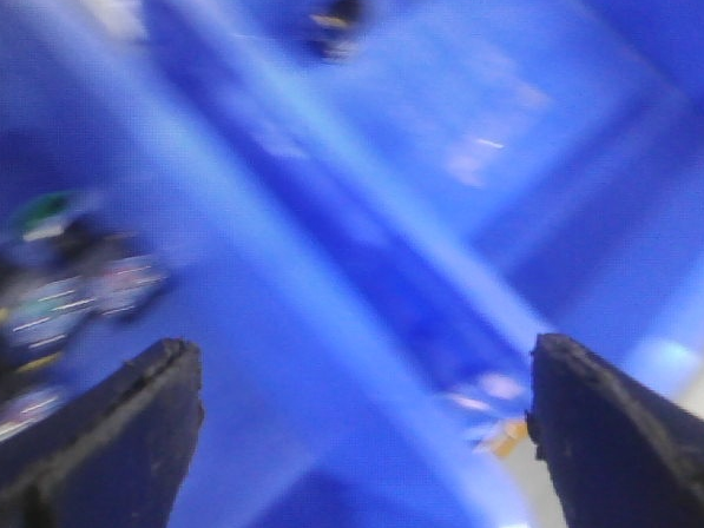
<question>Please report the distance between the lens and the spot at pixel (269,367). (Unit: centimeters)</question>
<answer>approx. 31.5 centimeters</answer>
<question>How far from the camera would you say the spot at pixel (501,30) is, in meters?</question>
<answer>approx. 0.496 meters</answer>
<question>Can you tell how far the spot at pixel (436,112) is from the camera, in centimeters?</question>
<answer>approx. 45.0 centimeters</answer>
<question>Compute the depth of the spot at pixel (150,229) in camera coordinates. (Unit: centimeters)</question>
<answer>approx. 32.1 centimeters</answer>
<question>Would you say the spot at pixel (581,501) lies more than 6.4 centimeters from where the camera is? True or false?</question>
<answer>true</answer>
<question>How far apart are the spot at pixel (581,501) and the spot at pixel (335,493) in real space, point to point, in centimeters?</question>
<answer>approx. 25.5 centimeters</answer>
